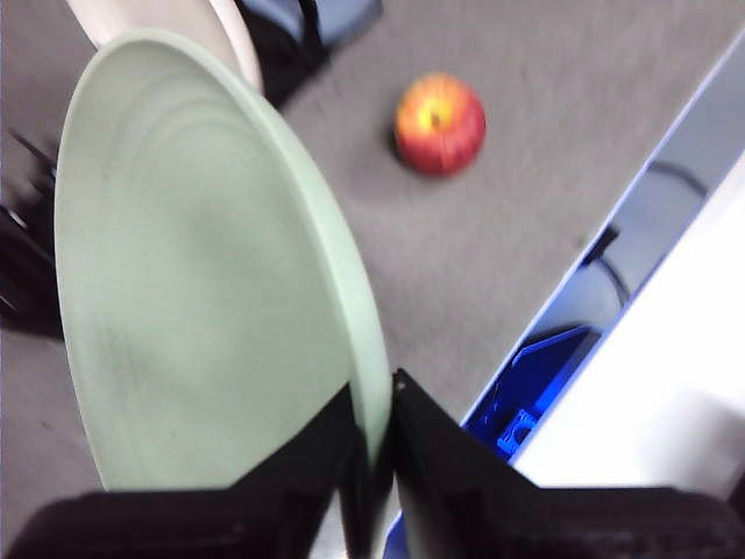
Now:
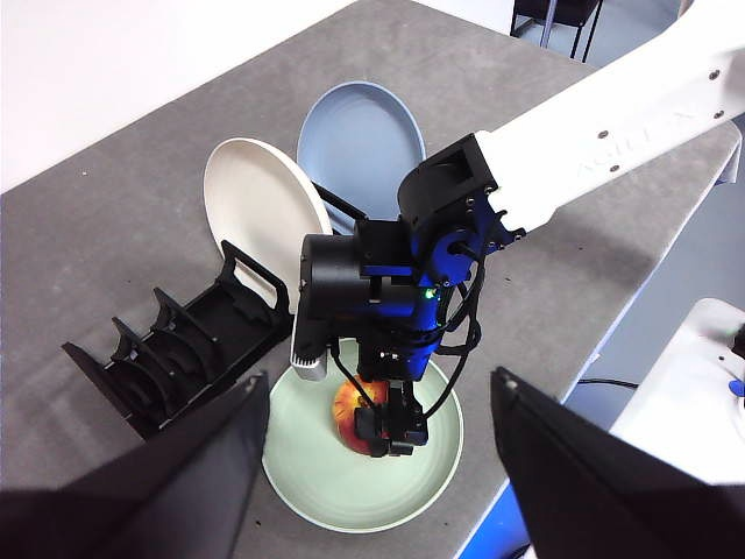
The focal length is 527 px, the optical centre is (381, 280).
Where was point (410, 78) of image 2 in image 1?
out of view
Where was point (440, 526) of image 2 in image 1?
hidden
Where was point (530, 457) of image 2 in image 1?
on the gripper
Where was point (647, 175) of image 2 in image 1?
out of view
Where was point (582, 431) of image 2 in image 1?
on the gripper
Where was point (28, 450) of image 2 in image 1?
out of view
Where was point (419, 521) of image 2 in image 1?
hidden
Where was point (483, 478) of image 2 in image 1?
[484, 352]
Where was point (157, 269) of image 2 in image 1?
[37, 91]
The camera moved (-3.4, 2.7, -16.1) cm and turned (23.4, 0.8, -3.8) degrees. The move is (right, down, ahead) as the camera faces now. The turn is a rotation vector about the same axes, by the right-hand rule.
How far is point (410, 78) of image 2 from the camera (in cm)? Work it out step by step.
Same point in image 1: out of view, so can't triangulate
Depth by eye ~ 93.4 cm
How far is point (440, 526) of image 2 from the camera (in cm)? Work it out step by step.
Same point in image 1: hidden, so can't triangulate
Depth by eye ~ 48.8 cm
